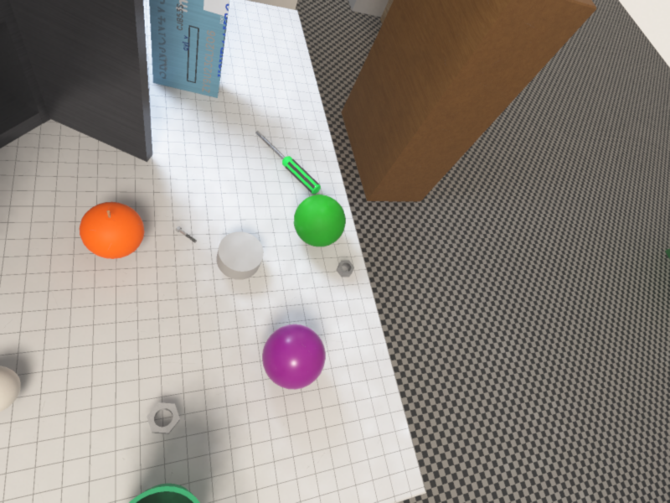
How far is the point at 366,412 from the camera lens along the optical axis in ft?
1.519

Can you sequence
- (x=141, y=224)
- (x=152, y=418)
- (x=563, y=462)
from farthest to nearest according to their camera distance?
(x=563, y=462) > (x=141, y=224) > (x=152, y=418)

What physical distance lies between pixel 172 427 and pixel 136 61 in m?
0.348

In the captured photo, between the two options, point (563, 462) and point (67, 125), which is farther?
point (563, 462)

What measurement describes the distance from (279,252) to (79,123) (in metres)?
0.281

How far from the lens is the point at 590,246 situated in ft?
7.019

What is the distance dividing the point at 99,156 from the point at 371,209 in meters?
1.332

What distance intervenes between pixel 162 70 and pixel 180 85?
3.1 cm

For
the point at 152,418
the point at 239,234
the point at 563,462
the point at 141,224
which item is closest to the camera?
the point at 152,418

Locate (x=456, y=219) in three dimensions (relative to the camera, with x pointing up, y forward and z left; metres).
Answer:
(0.150, 1.897, -0.567)

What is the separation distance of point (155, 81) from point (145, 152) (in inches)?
5.56

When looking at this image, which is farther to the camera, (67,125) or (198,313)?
(67,125)

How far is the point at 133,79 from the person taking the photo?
40.6 cm

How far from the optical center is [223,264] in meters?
0.464

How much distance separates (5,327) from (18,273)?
5.5 cm

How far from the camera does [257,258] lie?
1.569 ft

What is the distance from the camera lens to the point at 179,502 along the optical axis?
365 mm

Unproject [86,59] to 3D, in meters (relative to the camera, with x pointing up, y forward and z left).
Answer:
(0.189, 0.401, 0.245)

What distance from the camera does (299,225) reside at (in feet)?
1.639

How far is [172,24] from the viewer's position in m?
0.500

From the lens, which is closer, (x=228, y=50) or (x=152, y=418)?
(x=152, y=418)

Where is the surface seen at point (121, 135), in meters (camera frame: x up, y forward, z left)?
(0.137, 0.482, 0.252)

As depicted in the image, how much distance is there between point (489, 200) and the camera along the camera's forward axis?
2.035m
